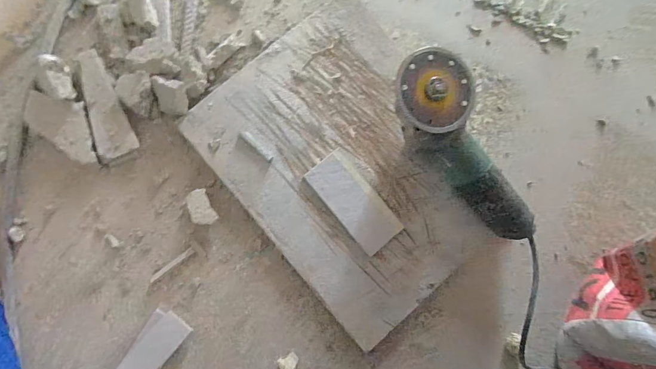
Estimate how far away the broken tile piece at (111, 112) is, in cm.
49.9
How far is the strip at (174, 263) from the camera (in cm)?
50.9
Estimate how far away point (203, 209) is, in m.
0.49
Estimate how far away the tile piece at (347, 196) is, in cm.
51.6
